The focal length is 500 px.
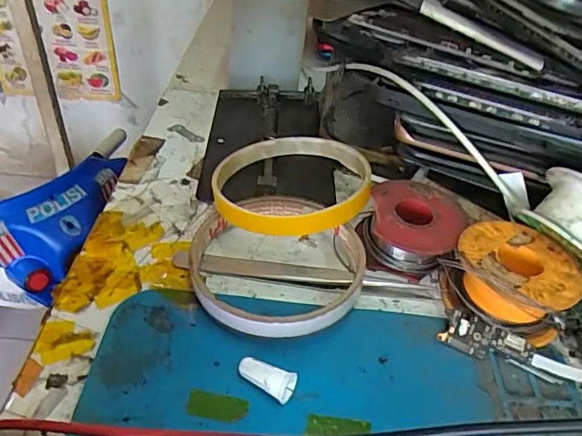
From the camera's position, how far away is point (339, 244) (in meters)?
0.27

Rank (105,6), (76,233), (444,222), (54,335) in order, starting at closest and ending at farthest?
(54,335)
(444,222)
(76,233)
(105,6)

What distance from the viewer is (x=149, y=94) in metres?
1.51

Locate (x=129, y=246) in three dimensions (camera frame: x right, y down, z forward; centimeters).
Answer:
(-8.2, 1.4, 25.4)

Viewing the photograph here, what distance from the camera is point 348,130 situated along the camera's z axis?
1.075 ft

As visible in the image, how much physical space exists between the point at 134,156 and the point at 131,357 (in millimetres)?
143

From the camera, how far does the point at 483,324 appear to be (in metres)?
0.23

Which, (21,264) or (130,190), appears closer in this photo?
(130,190)

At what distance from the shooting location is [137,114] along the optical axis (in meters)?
1.57

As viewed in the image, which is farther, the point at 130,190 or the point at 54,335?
the point at 130,190

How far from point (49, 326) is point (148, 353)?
0.152 feet

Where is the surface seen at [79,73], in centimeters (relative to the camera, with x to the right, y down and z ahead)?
(-64.5, -43.9, 149.9)

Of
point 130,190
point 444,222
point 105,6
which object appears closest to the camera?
point 444,222

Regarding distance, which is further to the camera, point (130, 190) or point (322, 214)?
point (130, 190)

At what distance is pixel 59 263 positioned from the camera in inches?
33.96

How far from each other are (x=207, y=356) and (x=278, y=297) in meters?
0.05

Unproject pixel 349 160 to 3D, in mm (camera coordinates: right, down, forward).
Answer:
(33, -32, 283)

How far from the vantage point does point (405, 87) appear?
29.3cm

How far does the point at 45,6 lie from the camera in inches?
54.86

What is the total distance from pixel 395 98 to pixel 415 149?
0.03m

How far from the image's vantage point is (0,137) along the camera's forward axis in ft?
5.39

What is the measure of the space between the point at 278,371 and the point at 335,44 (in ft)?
0.97

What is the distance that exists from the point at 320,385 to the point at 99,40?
146.6cm
